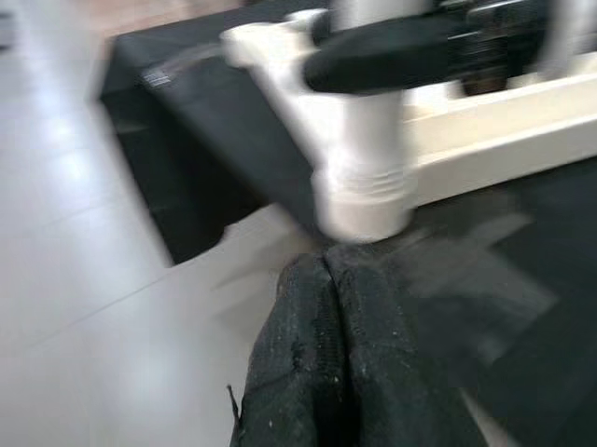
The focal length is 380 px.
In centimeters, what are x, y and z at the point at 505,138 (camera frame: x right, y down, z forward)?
(13.7, -6.3, 25.6)

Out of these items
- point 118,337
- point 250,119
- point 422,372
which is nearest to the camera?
point 422,372

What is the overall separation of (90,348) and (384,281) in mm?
984

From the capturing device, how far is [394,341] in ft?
0.203

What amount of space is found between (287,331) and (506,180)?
269 millimetres

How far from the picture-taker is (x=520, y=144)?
25.9 cm

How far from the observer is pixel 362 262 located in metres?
0.081

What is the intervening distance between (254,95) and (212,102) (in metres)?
0.045

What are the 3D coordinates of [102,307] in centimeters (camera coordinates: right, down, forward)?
(-50.6, 19.3, 92.7)

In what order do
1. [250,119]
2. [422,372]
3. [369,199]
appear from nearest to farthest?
[422,372] < [369,199] < [250,119]

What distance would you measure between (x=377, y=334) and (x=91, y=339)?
996 millimetres

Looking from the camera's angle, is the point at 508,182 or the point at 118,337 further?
the point at 118,337

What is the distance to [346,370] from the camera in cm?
6.2

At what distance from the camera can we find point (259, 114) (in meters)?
0.370

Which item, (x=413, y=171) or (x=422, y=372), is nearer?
(x=422, y=372)

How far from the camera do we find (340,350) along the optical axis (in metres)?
0.064

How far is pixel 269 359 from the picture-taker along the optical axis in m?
0.062

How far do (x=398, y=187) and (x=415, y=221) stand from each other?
1.89 inches

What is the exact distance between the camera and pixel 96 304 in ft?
3.068

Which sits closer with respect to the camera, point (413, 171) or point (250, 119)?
point (413, 171)

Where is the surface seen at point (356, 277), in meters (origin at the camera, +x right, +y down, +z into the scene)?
(0.010, 0.010, 0.076)

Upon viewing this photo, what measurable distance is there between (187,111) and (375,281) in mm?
376

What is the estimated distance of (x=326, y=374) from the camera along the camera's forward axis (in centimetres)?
6.0
